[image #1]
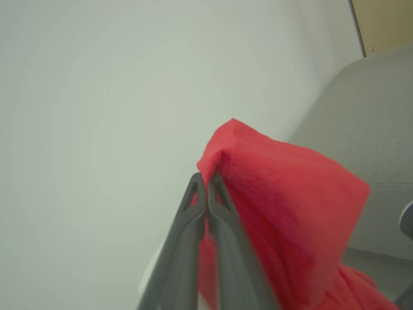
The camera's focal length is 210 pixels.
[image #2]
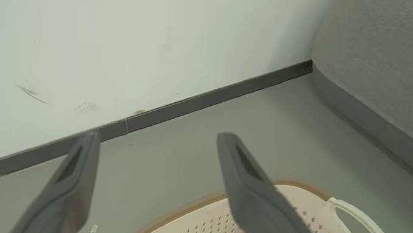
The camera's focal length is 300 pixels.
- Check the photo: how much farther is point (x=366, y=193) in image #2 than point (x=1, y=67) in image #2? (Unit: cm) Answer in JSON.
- {"estimate_cm": 16.8}
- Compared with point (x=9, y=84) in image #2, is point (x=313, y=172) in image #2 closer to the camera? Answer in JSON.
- {"estimate": false}
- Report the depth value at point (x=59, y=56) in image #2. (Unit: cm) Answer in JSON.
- {"estimate_cm": 45.1}
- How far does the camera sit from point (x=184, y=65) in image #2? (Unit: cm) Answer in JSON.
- {"estimate_cm": 59.8}
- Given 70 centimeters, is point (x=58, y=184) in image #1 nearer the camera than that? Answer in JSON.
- {"estimate": true}
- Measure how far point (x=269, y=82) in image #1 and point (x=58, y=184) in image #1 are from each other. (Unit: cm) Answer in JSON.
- {"estimate_cm": 71.2}
